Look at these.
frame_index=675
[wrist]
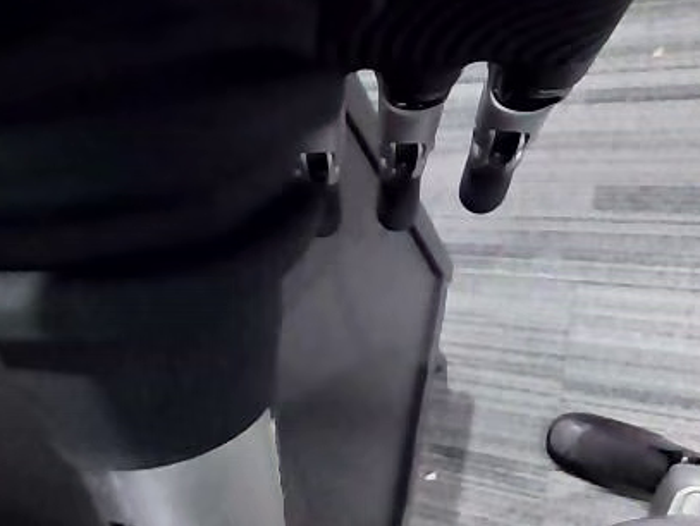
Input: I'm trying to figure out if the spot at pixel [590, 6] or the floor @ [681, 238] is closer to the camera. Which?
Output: The spot at pixel [590, 6]
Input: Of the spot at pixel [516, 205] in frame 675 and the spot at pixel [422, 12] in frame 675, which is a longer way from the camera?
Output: The spot at pixel [516, 205] in frame 675
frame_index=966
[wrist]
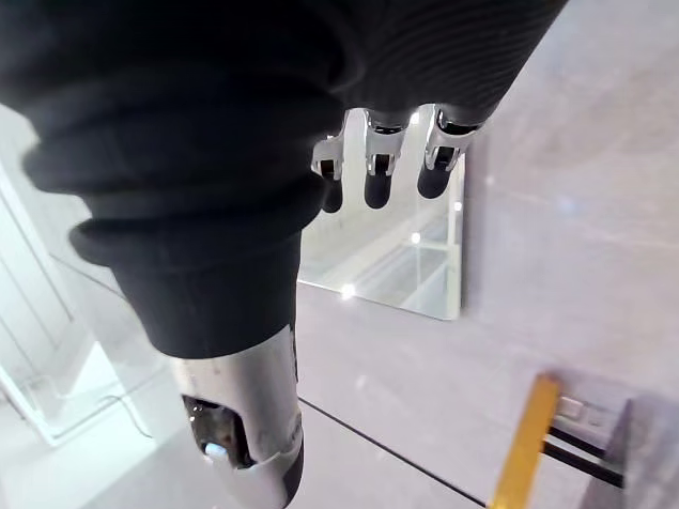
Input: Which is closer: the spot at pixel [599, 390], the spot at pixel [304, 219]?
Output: The spot at pixel [304, 219]
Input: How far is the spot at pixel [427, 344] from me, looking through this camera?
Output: 30.9 cm
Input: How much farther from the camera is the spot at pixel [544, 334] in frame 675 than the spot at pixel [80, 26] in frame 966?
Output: 57.1 cm
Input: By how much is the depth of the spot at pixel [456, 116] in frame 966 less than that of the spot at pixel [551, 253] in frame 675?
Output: 53.5 cm
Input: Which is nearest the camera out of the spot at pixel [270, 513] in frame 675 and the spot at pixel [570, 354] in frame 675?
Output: The spot at pixel [270, 513] in frame 675
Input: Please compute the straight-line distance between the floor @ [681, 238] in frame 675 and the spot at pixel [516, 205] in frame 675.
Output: 17.8 cm
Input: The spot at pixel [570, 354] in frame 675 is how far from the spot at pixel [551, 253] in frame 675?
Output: 12.3 cm
